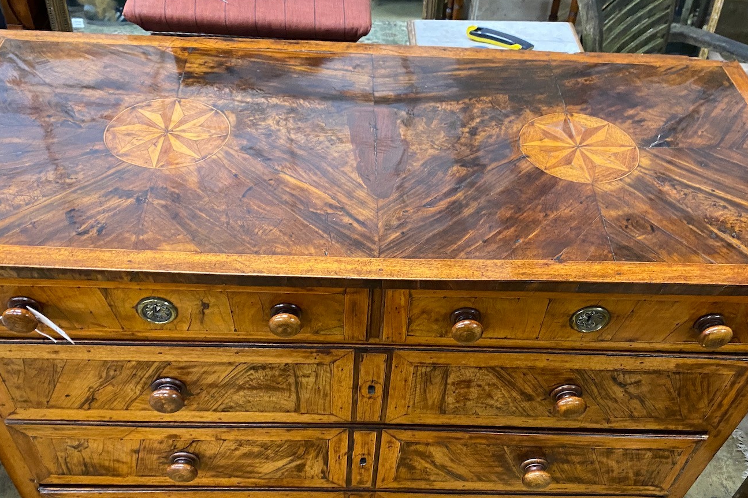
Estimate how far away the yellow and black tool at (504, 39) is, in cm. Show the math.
Edges: (466, 30), (533, 46)
True size across the line of sight ~ 19.7 cm
Apparent size = sqrt((533 - 466)**2 + (46 - 30)**2) = 69 px
Focal length ~ 690 px
Distance from the camera = focal length * true size / apparent size = 690 * 19.7 / 69 = 197.0 cm
